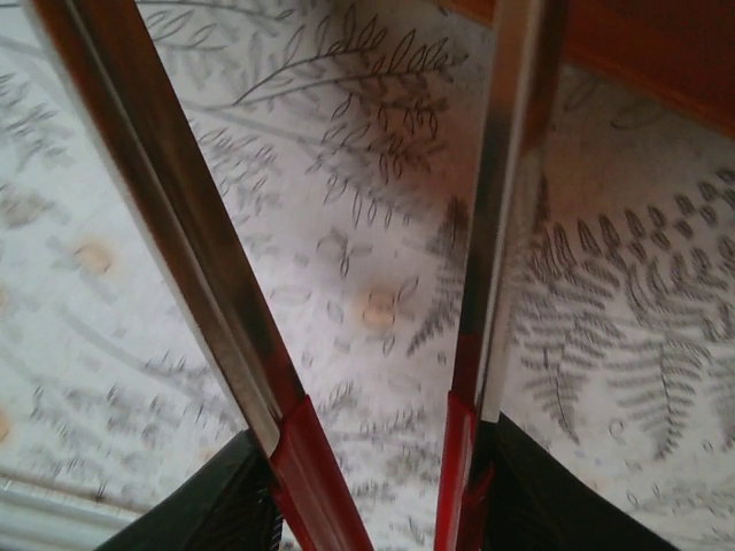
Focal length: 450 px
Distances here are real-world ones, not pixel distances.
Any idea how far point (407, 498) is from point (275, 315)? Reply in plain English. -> It's about 96 millimetres.
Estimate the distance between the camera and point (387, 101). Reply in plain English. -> Around 91 millimetres.
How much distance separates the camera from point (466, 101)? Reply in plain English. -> About 90 millimetres.
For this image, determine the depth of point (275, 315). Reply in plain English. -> Approximately 124 millimetres.
